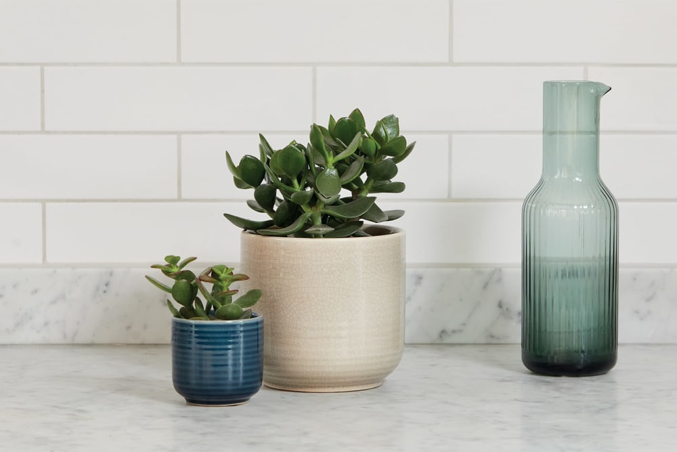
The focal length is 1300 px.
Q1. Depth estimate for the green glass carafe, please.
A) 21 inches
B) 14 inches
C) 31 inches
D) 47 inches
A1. D

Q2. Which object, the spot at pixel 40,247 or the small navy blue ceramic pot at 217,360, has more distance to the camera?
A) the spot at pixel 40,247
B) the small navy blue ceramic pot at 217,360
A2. A

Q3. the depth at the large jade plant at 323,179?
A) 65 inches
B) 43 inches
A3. B

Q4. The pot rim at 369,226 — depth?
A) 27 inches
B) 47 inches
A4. B

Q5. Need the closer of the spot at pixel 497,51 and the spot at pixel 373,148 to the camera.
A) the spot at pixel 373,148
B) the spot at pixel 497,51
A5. A

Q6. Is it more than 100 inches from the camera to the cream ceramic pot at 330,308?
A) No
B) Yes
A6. A

